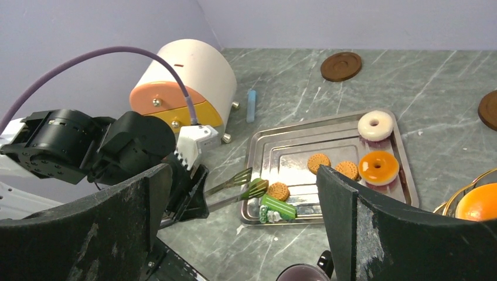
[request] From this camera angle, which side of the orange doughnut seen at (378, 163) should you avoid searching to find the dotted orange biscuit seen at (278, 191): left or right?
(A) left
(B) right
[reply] B
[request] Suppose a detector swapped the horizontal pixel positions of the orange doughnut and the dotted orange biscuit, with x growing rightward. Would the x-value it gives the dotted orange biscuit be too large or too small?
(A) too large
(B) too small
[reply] A
